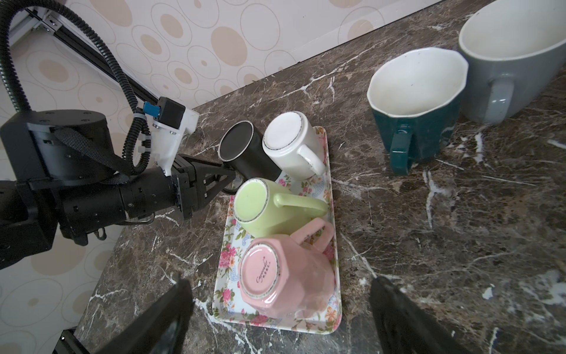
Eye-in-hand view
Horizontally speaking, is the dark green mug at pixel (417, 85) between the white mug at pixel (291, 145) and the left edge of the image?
no

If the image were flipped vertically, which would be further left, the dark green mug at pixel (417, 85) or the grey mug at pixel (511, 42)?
the dark green mug

